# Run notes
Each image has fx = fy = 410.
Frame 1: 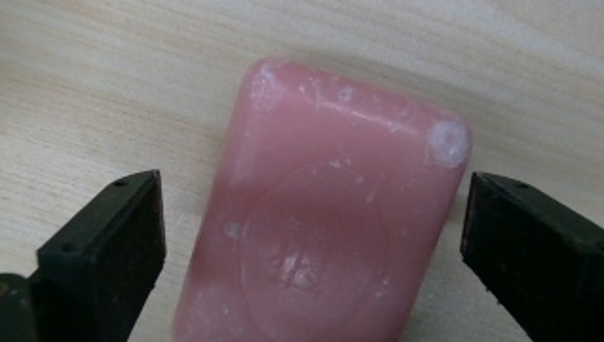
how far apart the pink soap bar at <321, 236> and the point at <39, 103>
Looks like 98 mm.
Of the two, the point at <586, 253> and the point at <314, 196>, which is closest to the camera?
It looks like the point at <586, 253> is nearer.
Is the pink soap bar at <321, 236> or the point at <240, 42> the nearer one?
That would be the pink soap bar at <321, 236>.
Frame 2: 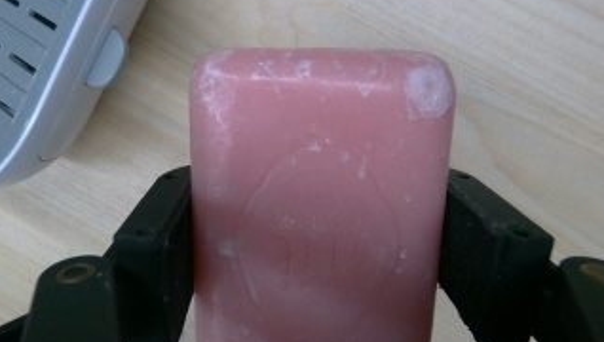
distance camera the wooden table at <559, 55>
The depth is 171 mm.
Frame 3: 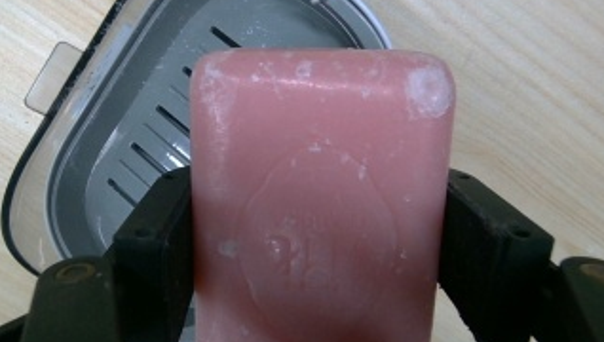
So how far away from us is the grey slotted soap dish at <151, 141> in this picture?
It's 141 mm away.
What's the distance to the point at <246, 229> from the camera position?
The depth is 76 mm.
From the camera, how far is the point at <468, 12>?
168 mm, roughly.
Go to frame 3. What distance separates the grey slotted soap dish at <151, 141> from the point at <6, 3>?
Straight line: 90 mm.
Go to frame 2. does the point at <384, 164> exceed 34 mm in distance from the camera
yes
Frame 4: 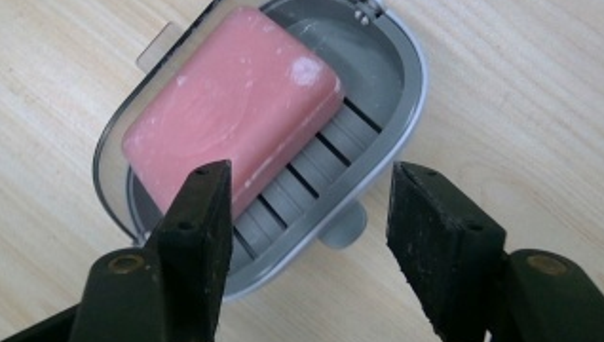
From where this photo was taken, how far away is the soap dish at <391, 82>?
Its depth is about 171 mm.
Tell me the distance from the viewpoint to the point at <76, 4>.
The depth is 198 mm.
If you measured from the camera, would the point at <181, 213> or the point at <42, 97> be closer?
The point at <181, 213>, I think.
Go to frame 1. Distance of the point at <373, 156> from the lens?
I'd say 89 mm.
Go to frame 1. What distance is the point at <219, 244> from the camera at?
It's roughly 93 mm from the lens.
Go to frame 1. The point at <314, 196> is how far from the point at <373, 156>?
It's about 15 mm.
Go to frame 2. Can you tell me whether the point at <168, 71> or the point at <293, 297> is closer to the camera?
The point at <293, 297> is in front.
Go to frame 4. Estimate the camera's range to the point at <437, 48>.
I'd estimate 197 mm.
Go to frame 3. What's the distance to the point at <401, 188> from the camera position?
Maybe 75 mm.
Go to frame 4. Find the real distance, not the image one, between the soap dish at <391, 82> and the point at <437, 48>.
42 mm or so.
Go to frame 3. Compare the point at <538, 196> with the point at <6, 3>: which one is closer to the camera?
Looks like the point at <6, 3>.
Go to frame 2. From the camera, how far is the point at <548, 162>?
I'd estimate 175 mm.
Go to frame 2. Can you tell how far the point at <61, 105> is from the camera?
132 mm.
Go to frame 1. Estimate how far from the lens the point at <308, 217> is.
It's roughly 91 mm from the lens.
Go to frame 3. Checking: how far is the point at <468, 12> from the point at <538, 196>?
About 86 mm, straight-line.
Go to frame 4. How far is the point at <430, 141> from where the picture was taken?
201 mm, roughly.
